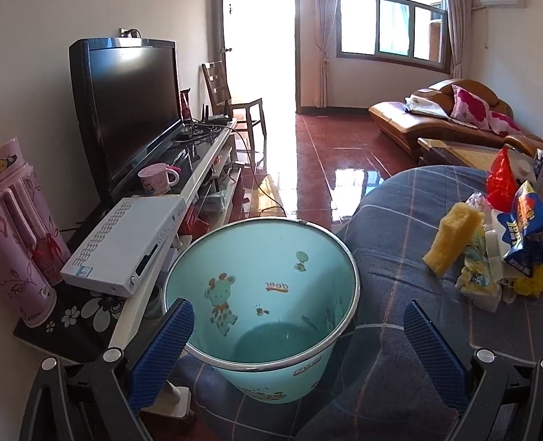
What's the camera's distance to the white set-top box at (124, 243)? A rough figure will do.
53 centimetres

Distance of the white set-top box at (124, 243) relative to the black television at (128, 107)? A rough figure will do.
51 centimetres

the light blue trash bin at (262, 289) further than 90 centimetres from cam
no

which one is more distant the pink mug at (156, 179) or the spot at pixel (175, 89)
the spot at pixel (175, 89)

